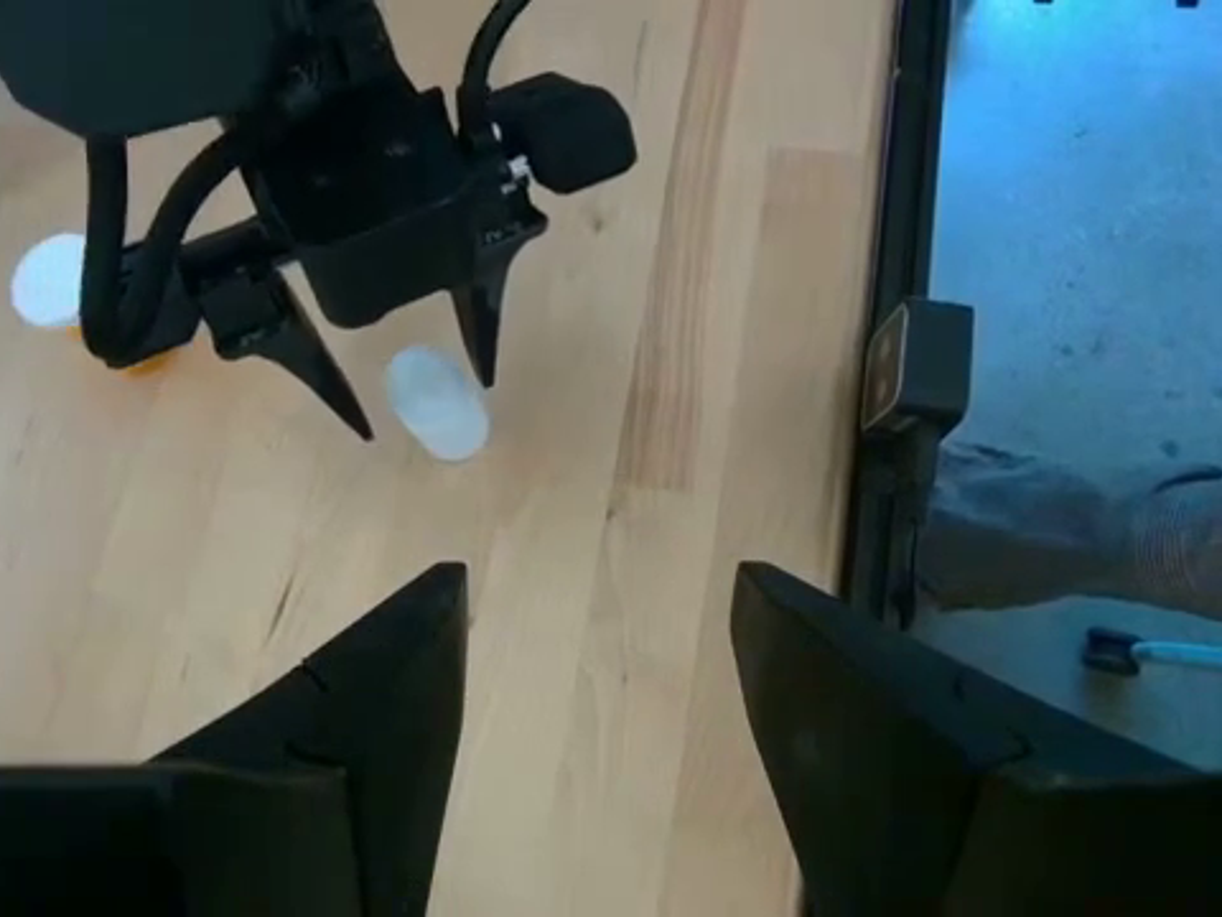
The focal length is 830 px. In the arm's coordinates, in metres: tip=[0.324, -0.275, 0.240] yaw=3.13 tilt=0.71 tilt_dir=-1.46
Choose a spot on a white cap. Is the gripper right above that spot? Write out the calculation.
White cap: pixel (47, 278)
Where the gripper would land: (610, 721)
Error right in the image ≈ -0.245 m
Error up in the image ≈ 0.187 m
Image right, in the arm's axes = (cos(yaw), sin(yaw)) = (cos(3.13), sin(3.13)) = (-1.000, 0.012)
Image up, in the arm's axes = (-sin(yaw), cos(yaw)) = (-0.012, -1.000)
Move = error right * image right + error up * image up = -0.245 * (-1.000, 0.012) + 0.187 * (-0.012, -1.000) = (0.243, -0.190) m
Goal = tip + move = (0.324, -0.275) + (0.243, -0.190) = (0.567, -0.465) m
Length of the move = sqrt(0.243^2 + (-0.190)^2) = 0.308 m
Lined up (within 0.02 m)? 0.308 >= 0.02, so no
